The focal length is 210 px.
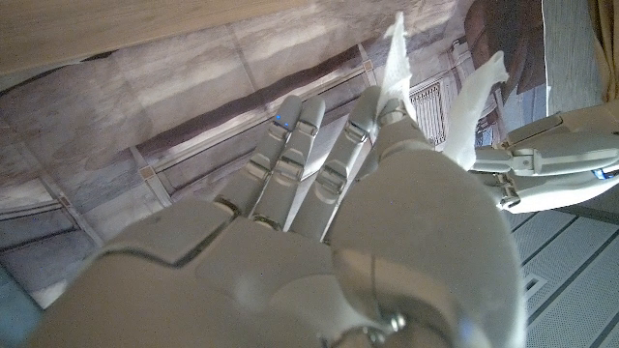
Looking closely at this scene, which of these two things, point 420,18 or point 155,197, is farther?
point 420,18

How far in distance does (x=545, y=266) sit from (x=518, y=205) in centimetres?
173.5

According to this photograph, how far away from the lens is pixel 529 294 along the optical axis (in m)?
1.240

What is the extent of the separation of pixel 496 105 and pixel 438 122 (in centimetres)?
31.1

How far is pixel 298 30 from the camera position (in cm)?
54.6

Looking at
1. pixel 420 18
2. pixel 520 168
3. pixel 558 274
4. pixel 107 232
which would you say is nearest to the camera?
pixel 520 168

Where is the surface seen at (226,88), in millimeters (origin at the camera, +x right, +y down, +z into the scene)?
(-207, -205, 513)

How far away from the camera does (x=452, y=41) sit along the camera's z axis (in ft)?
2.317

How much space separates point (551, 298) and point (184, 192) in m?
1.863

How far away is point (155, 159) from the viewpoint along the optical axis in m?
0.489

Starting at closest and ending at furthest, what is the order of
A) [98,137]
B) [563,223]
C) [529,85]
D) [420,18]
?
[98,137] < [420,18] < [529,85] < [563,223]

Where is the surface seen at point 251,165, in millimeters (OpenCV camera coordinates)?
(-31, -7, 109)

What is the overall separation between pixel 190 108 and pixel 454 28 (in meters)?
0.839

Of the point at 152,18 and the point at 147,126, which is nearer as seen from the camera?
the point at 152,18

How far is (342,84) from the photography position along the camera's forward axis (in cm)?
58.5

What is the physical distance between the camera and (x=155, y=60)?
18.09 inches

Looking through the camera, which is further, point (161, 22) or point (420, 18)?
point (420, 18)

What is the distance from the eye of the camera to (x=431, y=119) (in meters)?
0.710

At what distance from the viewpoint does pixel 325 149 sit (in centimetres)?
58.8

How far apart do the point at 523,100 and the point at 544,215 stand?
1.362 m

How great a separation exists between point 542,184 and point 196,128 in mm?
588

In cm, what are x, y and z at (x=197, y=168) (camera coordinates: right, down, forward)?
(-28.0, -2.8, 52.1)

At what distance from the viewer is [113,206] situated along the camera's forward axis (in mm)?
490
